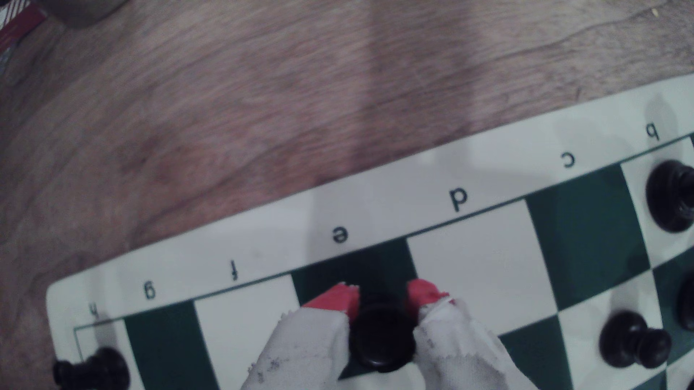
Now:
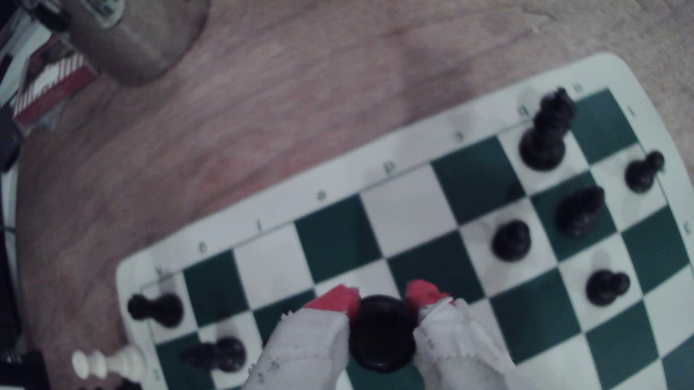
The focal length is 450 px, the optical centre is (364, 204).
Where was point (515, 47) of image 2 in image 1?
[638, 32]
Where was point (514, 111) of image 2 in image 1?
[642, 130]
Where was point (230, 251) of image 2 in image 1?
[190, 305]
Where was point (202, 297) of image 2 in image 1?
[153, 358]
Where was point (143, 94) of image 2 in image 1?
[88, 40]
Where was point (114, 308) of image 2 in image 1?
[49, 339]
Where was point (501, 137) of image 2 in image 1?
[625, 169]
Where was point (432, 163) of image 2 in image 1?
[527, 198]
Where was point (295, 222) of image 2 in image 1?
[292, 274]
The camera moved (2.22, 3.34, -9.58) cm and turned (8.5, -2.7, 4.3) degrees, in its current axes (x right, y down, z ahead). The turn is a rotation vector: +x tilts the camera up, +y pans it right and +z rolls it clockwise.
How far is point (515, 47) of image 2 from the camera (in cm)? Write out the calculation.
In image 1: (638, 32)
Lens distortion: too large to triangulate
Depth by eye ~ 22.7 cm
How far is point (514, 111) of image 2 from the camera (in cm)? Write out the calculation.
In image 1: (642, 130)
Lens distortion: too large to triangulate
Depth by eye ~ 21.7 cm
